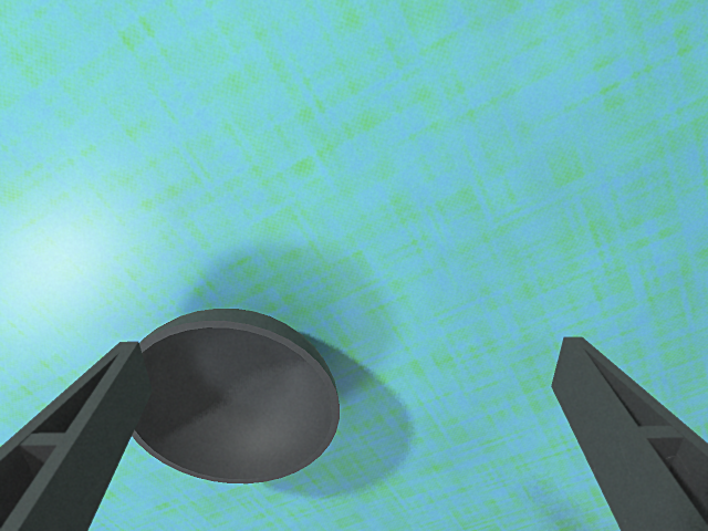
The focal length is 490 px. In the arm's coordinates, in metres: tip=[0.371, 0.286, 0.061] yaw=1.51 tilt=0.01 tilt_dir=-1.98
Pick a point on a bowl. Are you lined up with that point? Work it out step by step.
Bowl: at (236, 397)
Going straight down, the gripper lands at: (351, 173)
Gap right in the image: about -0.054 m
Gap up in the image: about -0.104 m
Image right, in the arm's axes = (cos(yaw), sin(yaw)) = (cos(1.51), sin(1.51)) = (0.061, 0.998)
Image up, in the arm's axes = (-sin(yaw), cos(yaw)) = (-0.998, 0.061)
Move = gap right * image right + gap up * image up = -0.054 * (0.061, 0.998) + (-0.104) * (-0.998, 0.061) = (0.100, -0.060) m
New position = tip + move = (0.371, 0.286) + (0.100, -0.060) = (0.471, 0.226) m
Distance to move = sqrt(0.100^2 + (-0.060)^2) = 0.117 m
Lined up (within 0.02 m)? 0.117 >= 0.02, so no
